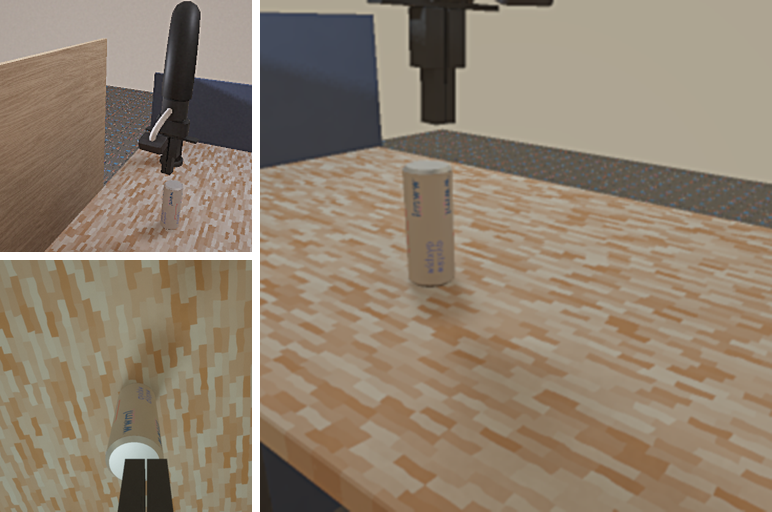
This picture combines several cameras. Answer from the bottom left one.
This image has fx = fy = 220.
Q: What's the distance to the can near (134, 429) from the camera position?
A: 20.2 centimetres
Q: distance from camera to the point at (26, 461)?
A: 37.8 centimetres
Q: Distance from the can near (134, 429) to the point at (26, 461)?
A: 25.8 centimetres
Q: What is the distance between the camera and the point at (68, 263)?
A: 26.4 centimetres
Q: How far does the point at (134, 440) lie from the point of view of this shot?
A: 19.2 centimetres
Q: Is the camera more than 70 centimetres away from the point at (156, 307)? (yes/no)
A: No
